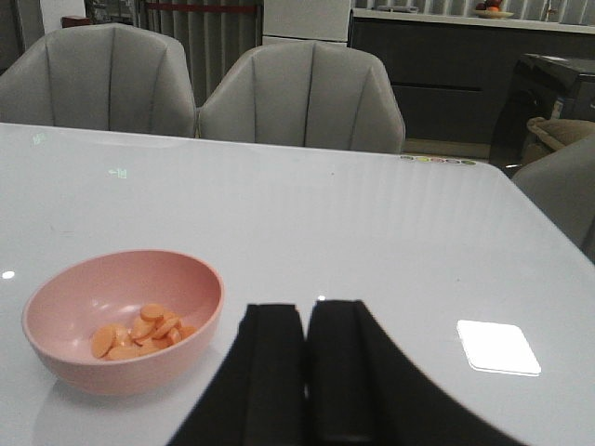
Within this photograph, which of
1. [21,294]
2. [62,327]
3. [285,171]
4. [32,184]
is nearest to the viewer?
[62,327]

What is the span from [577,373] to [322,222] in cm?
31.7

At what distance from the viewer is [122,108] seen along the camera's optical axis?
115.8 cm

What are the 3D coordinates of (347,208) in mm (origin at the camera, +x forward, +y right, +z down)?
(640, 73, -5)

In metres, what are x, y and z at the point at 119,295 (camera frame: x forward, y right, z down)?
(0.388, -0.148, 0.070)

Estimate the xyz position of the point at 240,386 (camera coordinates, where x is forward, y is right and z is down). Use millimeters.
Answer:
(83, -10, 31)

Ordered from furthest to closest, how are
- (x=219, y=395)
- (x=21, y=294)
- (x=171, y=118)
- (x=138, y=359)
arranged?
1. (x=171, y=118)
2. (x=21, y=294)
3. (x=138, y=359)
4. (x=219, y=395)

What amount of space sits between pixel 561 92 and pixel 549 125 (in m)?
0.20

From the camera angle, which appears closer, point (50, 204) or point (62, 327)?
point (62, 327)

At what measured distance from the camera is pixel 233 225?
0.57 metres

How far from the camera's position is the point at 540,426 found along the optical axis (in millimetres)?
329

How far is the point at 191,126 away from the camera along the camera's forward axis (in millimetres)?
1061

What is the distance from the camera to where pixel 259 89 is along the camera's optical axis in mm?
1119

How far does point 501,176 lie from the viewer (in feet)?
2.62

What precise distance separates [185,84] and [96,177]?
0.47 m

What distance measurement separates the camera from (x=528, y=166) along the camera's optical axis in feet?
2.51

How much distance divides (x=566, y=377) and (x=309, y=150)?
1.906 feet

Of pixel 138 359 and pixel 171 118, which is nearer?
pixel 138 359

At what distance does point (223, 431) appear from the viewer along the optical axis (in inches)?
2.77

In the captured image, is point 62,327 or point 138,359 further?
point 62,327

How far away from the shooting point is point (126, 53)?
1.14m

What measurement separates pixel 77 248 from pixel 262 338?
466 millimetres

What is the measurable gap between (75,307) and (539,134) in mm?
1564
